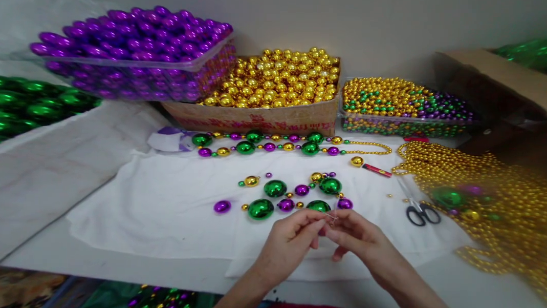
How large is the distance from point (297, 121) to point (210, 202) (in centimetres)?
36.7

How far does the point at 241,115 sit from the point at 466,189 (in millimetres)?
597

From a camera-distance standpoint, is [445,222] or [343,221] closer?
[343,221]

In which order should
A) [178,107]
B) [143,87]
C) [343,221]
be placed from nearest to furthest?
[343,221]
[143,87]
[178,107]

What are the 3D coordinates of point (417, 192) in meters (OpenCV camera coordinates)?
(0.358, 0.129, 0.355)

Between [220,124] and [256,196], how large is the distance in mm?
337

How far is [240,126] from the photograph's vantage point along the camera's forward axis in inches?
23.15

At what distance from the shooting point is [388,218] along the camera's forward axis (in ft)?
1.112

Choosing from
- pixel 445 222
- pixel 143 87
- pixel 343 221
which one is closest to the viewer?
pixel 343 221

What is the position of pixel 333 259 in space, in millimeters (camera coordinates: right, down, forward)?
(88, 204, 236)

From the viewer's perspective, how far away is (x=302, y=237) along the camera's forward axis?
0.227 m

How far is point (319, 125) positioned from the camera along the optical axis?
1.612 ft

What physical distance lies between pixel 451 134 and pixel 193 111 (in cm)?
81.7

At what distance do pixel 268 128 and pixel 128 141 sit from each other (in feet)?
1.336

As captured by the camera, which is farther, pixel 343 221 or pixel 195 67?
pixel 195 67

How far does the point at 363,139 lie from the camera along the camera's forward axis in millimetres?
517

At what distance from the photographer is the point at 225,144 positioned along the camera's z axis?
0.623 m

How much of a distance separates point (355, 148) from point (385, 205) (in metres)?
0.234

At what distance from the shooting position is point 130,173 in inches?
22.44

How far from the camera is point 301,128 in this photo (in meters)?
0.515

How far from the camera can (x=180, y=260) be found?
381mm

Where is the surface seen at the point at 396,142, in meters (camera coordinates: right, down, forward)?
(0.416, -0.053, 0.487)
